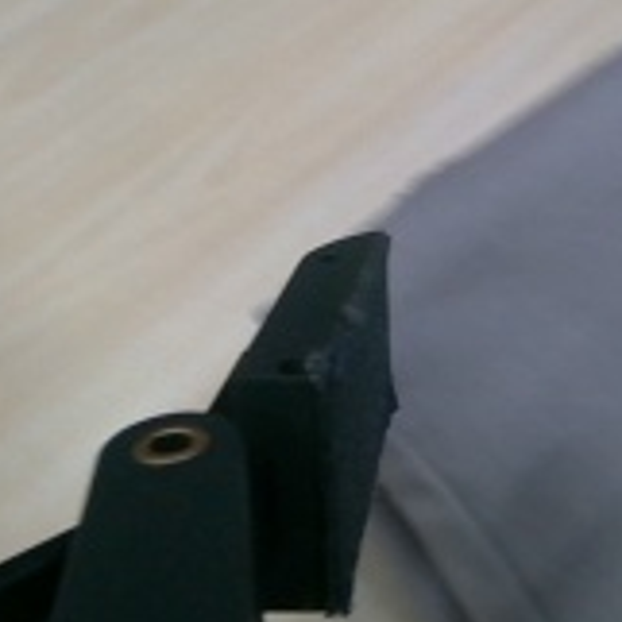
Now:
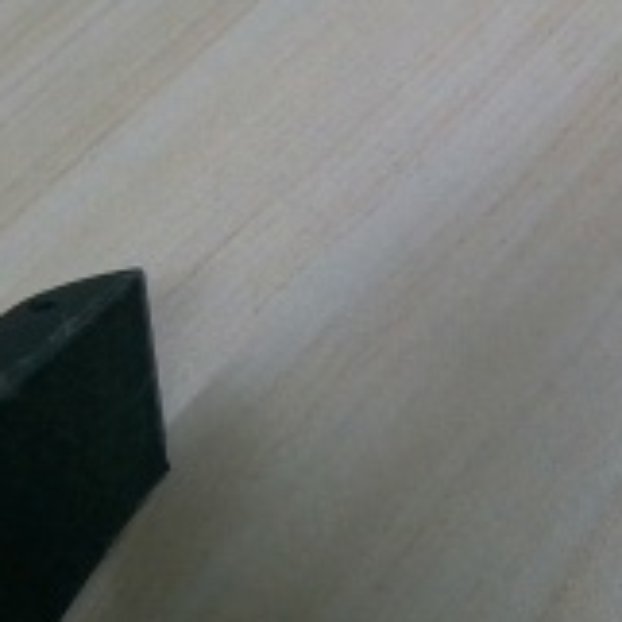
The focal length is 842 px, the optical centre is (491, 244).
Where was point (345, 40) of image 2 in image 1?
out of view
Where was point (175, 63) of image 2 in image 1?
out of view
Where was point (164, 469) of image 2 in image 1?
on the gripper
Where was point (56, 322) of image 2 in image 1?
on the gripper
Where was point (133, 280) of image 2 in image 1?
on the gripper
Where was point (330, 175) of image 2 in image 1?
out of view
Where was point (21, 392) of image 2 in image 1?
on the gripper
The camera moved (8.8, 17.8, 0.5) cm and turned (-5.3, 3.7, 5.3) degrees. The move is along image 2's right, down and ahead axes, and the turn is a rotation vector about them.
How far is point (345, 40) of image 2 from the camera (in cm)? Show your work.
Match in image 1: out of view, so can't triangulate
Estimated depth ≈ 12.5 cm
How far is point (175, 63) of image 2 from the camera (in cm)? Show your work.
Match in image 1: out of view, so can't triangulate
Estimated depth ≈ 12.3 cm
